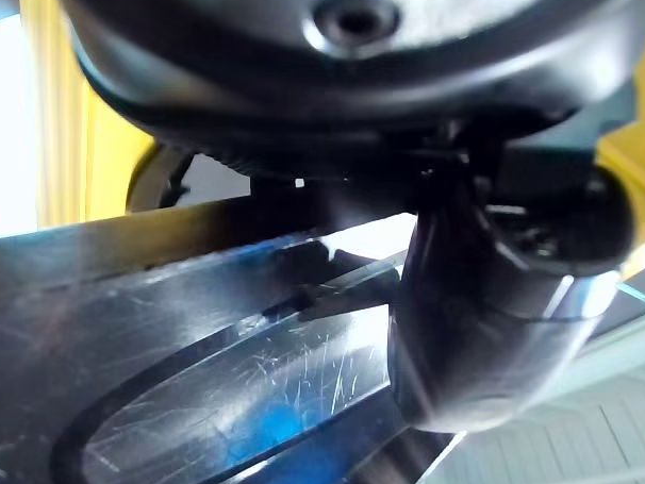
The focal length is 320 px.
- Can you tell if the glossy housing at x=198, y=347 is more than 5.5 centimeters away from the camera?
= Yes.
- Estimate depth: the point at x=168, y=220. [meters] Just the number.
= 0.078
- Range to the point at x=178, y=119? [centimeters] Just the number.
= 5.7
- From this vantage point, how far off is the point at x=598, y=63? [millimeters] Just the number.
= 42
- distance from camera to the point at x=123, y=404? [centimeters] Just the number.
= 8.3
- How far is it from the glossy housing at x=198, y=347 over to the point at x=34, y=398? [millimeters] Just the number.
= 33
